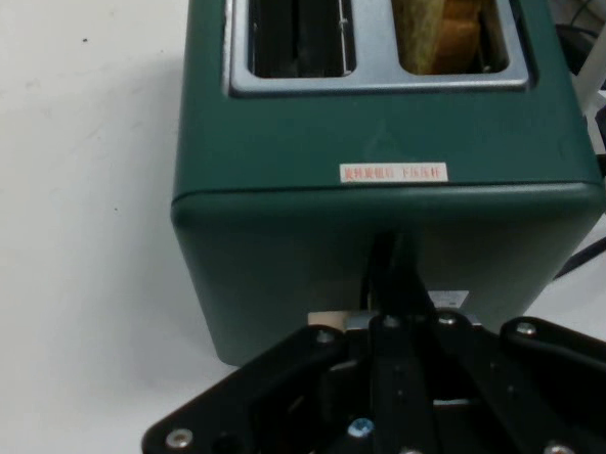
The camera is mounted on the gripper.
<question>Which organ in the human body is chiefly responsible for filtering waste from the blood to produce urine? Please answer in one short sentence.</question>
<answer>The kidney filters waste from the blood to produce urine.</answer>
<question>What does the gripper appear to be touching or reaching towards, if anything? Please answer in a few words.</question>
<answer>The front of the green toaster</answer>
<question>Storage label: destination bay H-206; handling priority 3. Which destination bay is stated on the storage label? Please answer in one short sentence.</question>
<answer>The stated destination bay is H-206.</answer>
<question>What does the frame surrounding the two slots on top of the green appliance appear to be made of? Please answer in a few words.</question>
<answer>Silver-coloured metal</answer>
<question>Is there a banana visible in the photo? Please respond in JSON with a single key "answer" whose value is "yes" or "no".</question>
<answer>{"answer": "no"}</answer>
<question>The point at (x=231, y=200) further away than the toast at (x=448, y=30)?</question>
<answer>no</answer>
